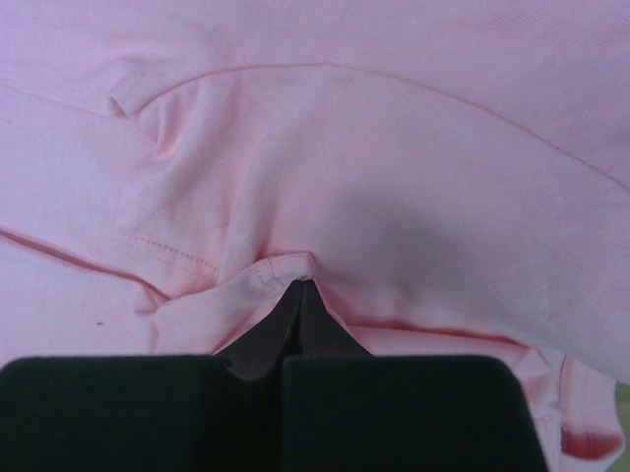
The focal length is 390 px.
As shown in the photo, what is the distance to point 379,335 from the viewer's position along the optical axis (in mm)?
155

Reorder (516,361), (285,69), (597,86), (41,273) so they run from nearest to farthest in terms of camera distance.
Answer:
(597,86)
(285,69)
(516,361)
(41,273)

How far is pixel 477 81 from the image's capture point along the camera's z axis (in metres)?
0.10

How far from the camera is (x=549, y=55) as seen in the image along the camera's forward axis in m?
0.09

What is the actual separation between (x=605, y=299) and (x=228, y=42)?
132mm

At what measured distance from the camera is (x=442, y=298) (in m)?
0.13

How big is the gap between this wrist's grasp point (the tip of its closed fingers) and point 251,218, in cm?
3.3

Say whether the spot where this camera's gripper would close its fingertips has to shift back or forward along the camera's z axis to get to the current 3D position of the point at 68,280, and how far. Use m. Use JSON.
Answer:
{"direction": "forward", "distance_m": 0.026}

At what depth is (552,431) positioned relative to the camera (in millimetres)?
170

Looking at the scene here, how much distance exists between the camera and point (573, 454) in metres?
0.18

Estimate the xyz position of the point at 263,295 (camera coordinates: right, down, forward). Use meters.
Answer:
(-0.021, 0.022, 0.152)

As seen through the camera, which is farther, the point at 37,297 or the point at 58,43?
the point at 37,297

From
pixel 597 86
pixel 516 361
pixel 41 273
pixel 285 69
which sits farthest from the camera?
pixel 41 273

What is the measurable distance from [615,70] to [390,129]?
5.4cm

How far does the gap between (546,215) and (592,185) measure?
0.01 meters

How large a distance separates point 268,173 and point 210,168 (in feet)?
0.08

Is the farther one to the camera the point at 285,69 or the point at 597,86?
the point at 285,69

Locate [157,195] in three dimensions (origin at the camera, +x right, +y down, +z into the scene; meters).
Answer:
(-0.062, -0.017, 0.150)

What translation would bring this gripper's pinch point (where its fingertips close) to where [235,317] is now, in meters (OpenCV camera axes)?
(-0.028, 0.013, 0.011)

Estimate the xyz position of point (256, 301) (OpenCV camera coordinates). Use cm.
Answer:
(-2.4, 2.5, 15.5)

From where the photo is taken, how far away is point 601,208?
0.320 ft

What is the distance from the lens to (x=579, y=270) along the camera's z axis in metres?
0.10

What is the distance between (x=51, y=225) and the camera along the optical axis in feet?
0.54

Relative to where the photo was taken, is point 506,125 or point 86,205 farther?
point 86,205

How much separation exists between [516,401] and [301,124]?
104 mm

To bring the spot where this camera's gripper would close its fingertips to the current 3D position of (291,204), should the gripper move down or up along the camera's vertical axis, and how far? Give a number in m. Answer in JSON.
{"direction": "up", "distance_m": 0.031}

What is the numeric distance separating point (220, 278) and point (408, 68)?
0.10 m
